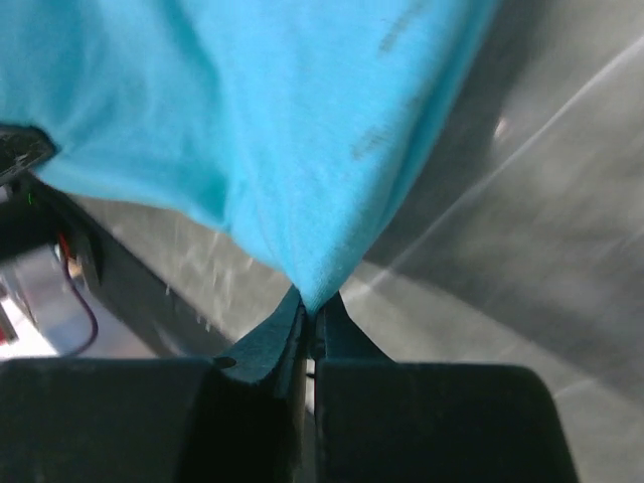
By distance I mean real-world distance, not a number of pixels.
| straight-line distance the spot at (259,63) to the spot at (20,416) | 14 cm. |
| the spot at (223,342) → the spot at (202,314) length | 3 cm. |
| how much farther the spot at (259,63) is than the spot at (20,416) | 12 cm. |
